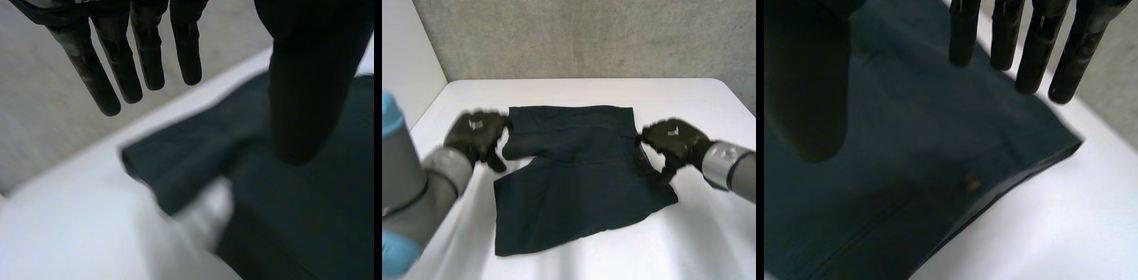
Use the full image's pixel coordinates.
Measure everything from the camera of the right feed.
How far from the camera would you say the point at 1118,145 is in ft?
1.745

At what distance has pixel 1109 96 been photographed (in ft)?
1.978

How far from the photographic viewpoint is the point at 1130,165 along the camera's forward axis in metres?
0.487

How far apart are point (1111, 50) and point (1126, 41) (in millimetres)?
32

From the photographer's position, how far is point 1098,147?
1.588 feet

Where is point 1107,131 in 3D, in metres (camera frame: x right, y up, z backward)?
(0.328, 0.017, -0.558)

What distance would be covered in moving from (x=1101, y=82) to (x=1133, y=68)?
0.222 feet

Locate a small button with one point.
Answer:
(972, 180)

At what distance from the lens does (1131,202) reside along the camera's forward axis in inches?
15.86

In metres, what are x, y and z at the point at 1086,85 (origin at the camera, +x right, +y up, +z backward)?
(0.323, 0.130, -0.636)

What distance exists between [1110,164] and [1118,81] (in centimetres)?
23.4

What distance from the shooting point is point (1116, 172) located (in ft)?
1.464

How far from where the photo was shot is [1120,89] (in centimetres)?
58.3

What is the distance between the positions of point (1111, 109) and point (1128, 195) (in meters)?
0.263

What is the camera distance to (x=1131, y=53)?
0.559 meters
